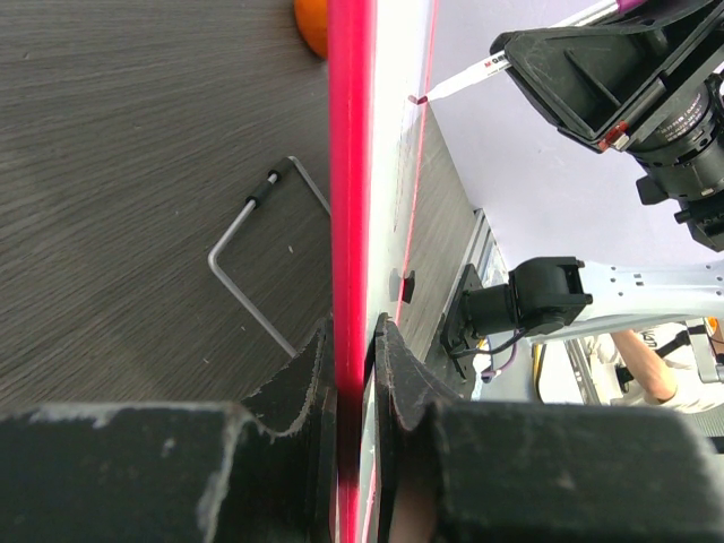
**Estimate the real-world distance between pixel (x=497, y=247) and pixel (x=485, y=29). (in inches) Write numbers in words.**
Fifteen inches

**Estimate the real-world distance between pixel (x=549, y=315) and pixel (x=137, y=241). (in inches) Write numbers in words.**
Seventeen inches

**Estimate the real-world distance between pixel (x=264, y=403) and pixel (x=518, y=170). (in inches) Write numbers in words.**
Thirty-one inches

